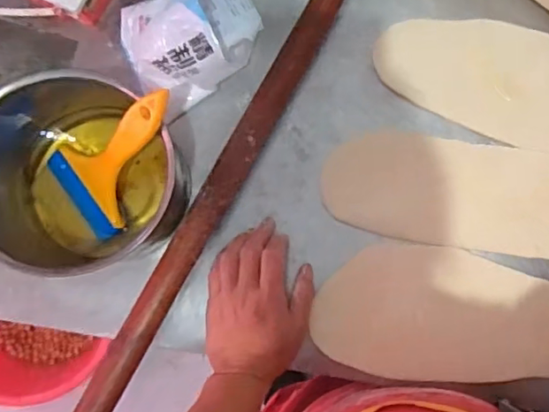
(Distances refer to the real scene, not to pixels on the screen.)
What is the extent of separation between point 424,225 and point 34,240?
0.345m

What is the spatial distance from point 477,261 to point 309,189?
0.596 feet

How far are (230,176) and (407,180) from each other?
17.1 cm

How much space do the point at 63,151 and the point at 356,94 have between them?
270 millimetres

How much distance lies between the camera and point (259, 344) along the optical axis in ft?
1.610

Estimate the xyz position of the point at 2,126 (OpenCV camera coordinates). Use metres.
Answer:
(-0.205, -0.062, 0.477)

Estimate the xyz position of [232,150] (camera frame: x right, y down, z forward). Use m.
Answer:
(-0.034, -0.052, 0.522)

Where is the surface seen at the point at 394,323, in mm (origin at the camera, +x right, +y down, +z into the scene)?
(122, 117, 530)

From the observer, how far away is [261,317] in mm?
491

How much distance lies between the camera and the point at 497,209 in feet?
1.709

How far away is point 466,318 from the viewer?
1.694 feet

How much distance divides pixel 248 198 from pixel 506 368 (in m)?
0.304

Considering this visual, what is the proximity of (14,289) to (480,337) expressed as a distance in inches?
17.20

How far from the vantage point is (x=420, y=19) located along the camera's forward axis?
536 mm

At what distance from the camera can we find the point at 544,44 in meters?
0.530

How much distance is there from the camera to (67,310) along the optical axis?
55.5cm

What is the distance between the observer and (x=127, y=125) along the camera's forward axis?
0.459m

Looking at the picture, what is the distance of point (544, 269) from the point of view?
511 millimetres
